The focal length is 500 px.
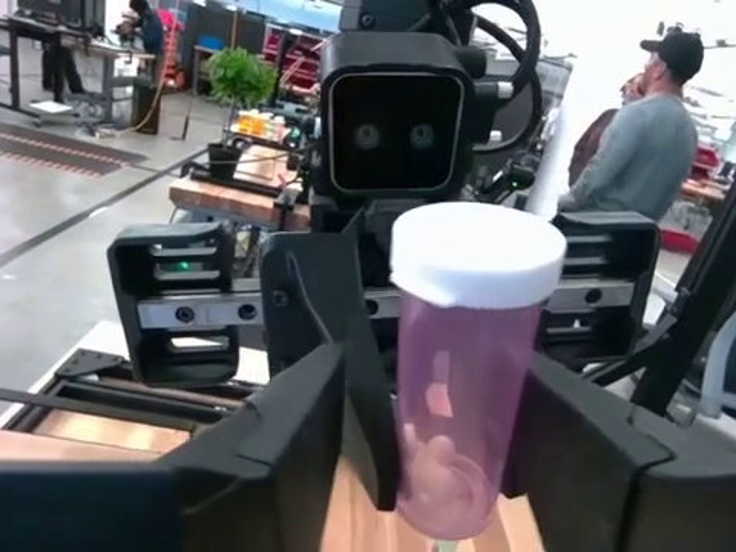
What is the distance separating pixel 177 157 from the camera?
15.738ft

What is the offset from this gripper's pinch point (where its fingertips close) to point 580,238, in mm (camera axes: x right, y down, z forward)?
(66, -34, 74)

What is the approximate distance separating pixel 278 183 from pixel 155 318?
162.2cm

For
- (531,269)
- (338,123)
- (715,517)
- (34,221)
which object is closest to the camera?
(715,517)

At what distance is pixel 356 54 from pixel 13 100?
19.268 feet

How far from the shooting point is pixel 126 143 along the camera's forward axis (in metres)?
4.837

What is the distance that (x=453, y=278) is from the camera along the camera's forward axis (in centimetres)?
7.8

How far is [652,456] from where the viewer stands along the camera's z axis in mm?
60

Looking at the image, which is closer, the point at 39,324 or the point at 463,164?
the point at 463,164

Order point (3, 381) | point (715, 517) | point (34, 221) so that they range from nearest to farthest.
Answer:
point (715, 517) → point (3, 381) → point (34, 221)

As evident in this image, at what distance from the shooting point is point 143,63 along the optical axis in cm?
486.1

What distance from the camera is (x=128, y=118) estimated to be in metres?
5.048

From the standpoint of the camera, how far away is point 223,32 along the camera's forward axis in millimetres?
4381

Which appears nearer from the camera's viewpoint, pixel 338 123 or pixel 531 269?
pixel 531 269

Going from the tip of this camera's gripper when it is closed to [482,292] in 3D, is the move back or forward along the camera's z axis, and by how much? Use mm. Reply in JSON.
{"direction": "back", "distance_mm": 31}

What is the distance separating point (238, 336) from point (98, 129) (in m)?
5.585

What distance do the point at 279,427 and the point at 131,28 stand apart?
218.19 inches

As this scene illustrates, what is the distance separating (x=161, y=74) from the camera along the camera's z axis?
482.2cm

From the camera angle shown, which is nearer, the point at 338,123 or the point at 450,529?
the point at 450,529

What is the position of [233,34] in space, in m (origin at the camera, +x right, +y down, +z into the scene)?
(-1.165, -2.102, 4.355)

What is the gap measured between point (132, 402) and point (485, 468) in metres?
0.600

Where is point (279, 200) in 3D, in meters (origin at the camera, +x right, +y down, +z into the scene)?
(-0.284, -0.245, 1.619)

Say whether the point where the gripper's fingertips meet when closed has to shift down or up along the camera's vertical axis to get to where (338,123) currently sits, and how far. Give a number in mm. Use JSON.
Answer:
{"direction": "up", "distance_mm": 74}

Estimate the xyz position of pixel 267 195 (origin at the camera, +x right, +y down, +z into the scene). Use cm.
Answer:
(-34.0, -27.4, 170.5)

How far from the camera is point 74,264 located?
258.5cm

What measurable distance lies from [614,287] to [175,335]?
163mm

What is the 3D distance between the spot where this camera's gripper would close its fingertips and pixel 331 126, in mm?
100
